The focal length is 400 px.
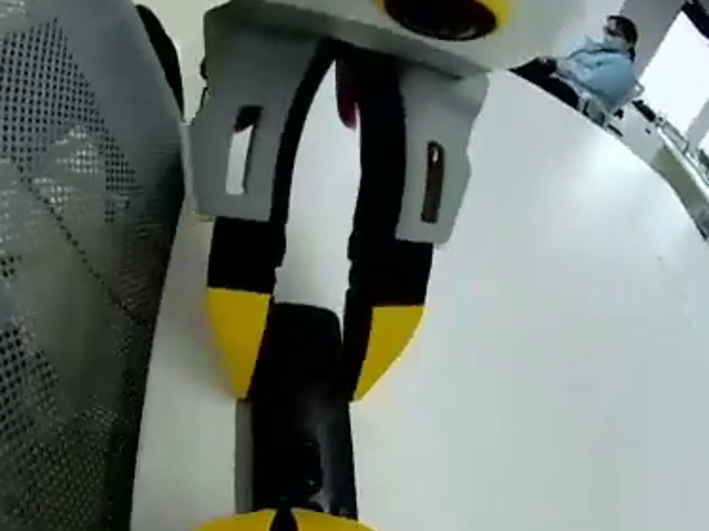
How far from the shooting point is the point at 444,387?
0.597ft

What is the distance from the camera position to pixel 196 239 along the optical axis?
0.184 meters

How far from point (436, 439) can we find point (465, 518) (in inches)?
1.55

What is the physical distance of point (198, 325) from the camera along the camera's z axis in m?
0.156

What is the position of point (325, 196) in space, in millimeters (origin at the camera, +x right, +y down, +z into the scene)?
(-17, -41, 236)

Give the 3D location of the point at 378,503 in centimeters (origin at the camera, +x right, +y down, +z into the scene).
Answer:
(1.3, 9.2, 13.7)

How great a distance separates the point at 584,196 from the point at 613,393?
268 mm

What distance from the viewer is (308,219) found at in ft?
0.718

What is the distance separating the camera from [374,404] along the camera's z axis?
16.3 centimetres

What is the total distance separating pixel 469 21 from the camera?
0.217 ft

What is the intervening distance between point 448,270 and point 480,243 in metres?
0.046

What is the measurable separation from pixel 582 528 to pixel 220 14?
0.275 m

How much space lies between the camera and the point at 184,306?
15.9cm

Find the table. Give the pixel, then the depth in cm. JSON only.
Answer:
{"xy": [571, 406], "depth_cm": 20.8}

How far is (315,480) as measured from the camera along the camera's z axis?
4.74 inches

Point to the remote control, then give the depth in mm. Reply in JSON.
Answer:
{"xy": [296, 416], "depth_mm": 134}

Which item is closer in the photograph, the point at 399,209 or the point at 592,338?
the point at 399,209

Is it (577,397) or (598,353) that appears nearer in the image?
(577,397)

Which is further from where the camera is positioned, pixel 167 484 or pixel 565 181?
pixel 565 181
